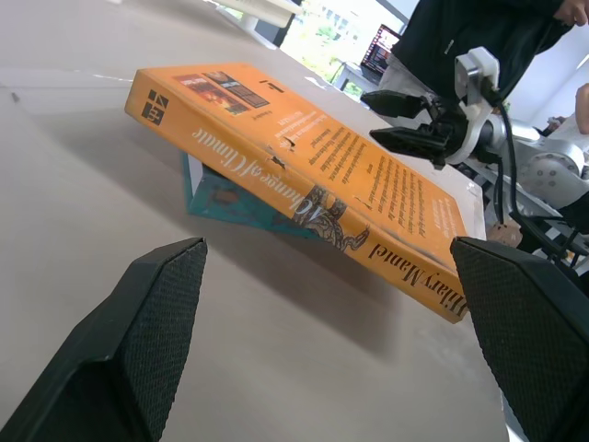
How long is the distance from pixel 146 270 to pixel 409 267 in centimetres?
16.5

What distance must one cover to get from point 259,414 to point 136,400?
0.107 m

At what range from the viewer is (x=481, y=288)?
8.7cm

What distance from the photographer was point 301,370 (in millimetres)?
185

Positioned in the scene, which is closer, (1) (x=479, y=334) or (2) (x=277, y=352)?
(1) (x=479, y=334)

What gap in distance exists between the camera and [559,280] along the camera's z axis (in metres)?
0.069

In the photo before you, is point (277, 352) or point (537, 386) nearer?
point (537, 386)

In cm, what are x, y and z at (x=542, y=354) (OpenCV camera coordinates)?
(4.5, 2.4, 6.5)

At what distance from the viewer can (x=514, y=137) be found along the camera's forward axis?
0.395m

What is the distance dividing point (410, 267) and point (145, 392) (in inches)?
6.69

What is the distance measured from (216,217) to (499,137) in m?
0.324

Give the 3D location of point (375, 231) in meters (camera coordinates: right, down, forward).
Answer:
(0.046, 0.005, 0.204)

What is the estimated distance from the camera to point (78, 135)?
0.237 meters

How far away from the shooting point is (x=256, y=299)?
0.678 ft

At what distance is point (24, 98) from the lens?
23.8cm

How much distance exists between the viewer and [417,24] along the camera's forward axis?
3.291 ft

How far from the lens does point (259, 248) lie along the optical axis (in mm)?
243

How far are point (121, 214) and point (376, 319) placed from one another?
17.6 centimetres

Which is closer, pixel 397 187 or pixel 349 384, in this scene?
pixel 349 384

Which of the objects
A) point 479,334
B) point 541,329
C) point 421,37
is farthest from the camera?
point 421,37

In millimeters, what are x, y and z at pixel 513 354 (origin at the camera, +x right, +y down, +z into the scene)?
(45, 27, 73)

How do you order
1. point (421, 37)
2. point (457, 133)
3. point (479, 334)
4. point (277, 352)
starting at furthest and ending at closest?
point (421, 37)
point (457, 133)
point (277, 352)
point (479, 334)

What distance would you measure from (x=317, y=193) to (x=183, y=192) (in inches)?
3.87
